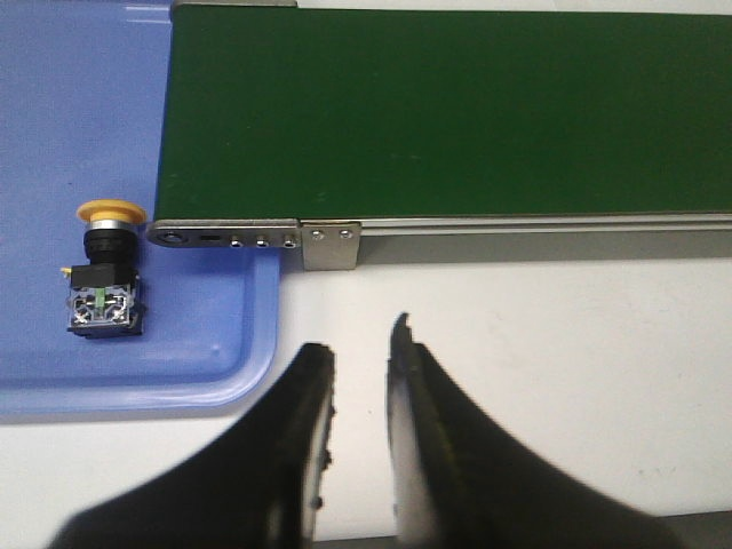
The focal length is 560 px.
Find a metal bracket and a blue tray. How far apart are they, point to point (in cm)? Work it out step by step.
Metal bracket: pixel (328, 240), depth ≈ 32.2 cm
Blue tray: pixel (85, 63), depth ≈ 40.9 cm
Gap in the image plane ≈ 22.3 cm
Depth gap = 40.9 − 32.2 = 8.7 cm
Straight-line distance = √(gap in the image plane² + depth gap²) = √(22.3² + 8.7²) = 23.9 cm
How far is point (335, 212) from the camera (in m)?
0.307
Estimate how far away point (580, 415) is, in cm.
34.7
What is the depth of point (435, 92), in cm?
34.2
